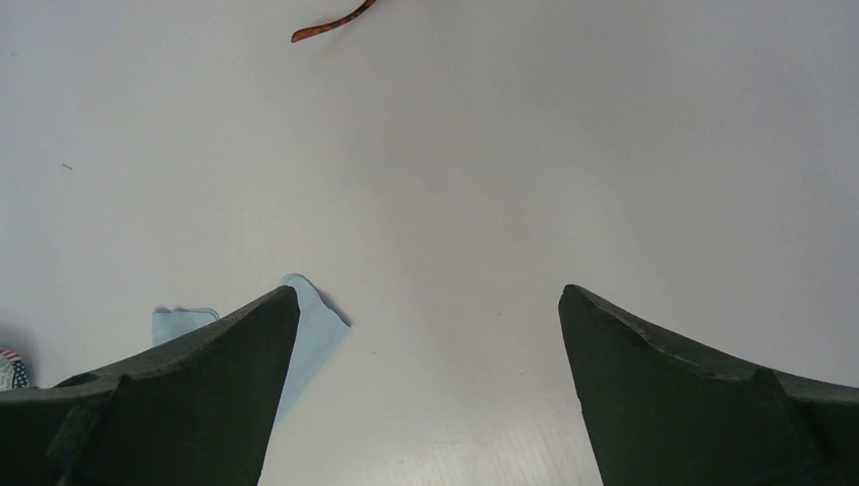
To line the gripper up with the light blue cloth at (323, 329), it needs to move 7.8 cm to the left.
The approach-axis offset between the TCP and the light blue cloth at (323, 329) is 7.2 cm.
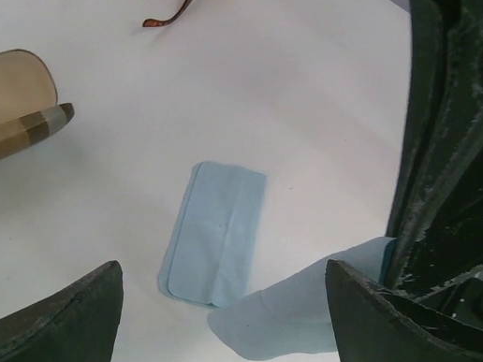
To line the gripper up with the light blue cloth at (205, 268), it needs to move 1.7 cm to the left.
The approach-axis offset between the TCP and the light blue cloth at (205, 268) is 9.8 cm.
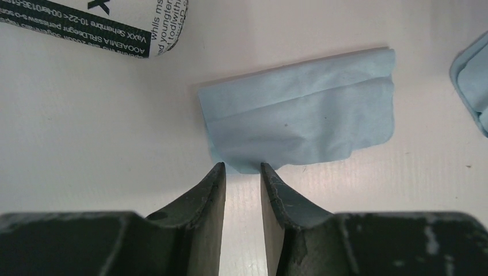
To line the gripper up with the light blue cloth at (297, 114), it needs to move 3.8 cm to the right.
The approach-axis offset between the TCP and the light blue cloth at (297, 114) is 4.1 cm.
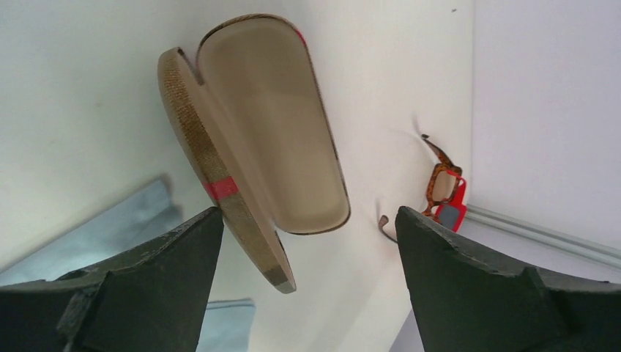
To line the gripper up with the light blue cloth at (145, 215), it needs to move 8.9 cm to the left.
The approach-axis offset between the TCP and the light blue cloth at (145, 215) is 1.0 cm.
